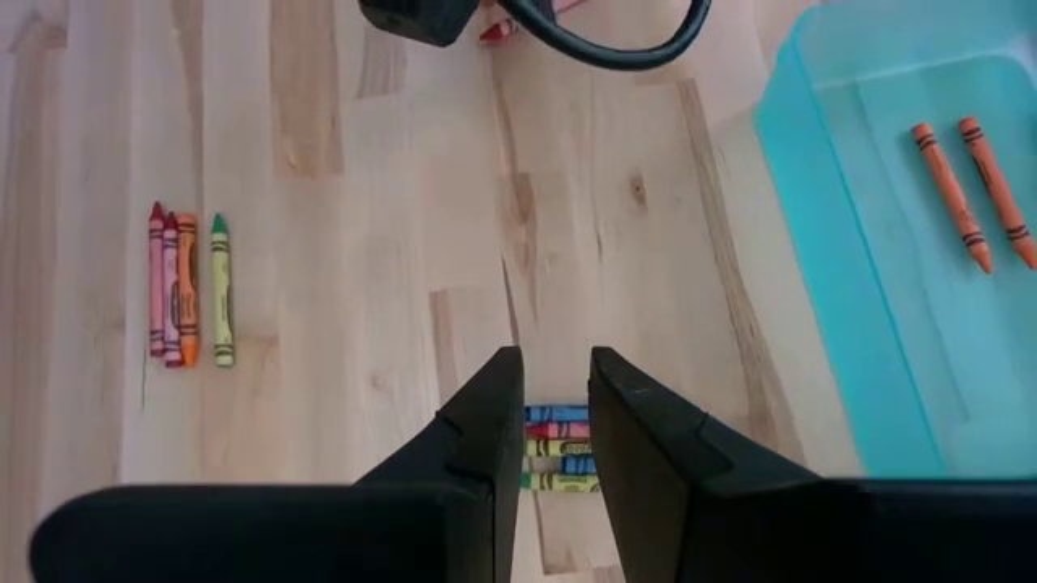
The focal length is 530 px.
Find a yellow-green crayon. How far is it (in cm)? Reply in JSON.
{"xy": [541, 447], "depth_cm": 27.3}
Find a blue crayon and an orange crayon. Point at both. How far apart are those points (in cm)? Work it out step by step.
Blue crayon: pixel (541, 413), depth ≈ 27.7 cm
Orange crayon: pixel (934, 156), depth ≈ 29.6 cm
Offset in the image plane ≈ 26.4 cm
Depth offset = 29.6 - 27.7 = 1.9 cm
Straight-line distance = √(offset in the image plane² + depth offset²) = √(26.4² + 1.9²) = 26.5 cm
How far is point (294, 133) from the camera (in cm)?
32.2
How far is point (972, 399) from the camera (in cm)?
27.5
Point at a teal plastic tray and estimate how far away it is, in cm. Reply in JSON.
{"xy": [891, 65], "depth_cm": 31.3}
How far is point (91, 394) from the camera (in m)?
0.29
